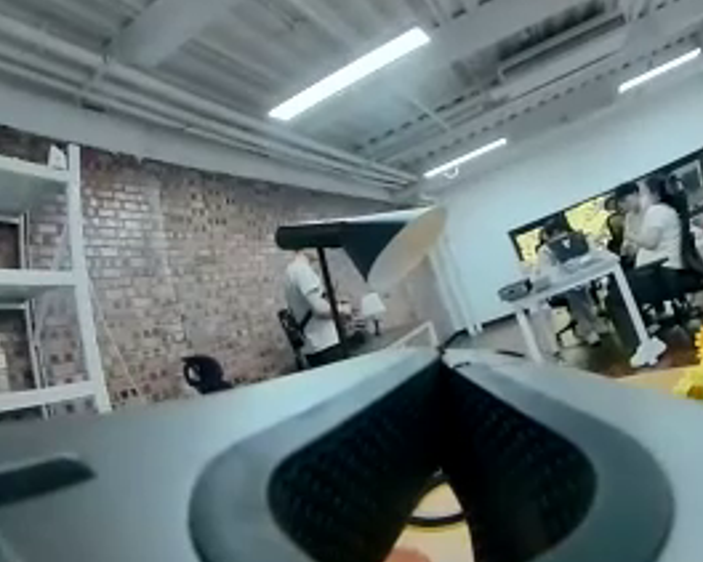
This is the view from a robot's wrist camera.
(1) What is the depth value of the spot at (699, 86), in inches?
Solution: 136.7 in
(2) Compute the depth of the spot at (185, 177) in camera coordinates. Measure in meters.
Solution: 2.916 m
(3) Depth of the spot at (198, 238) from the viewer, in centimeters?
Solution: 286.3 cm
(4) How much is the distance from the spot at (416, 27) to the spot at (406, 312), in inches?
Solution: 146.2 in
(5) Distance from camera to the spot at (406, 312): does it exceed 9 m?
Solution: No
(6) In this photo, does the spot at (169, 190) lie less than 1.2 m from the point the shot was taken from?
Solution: No
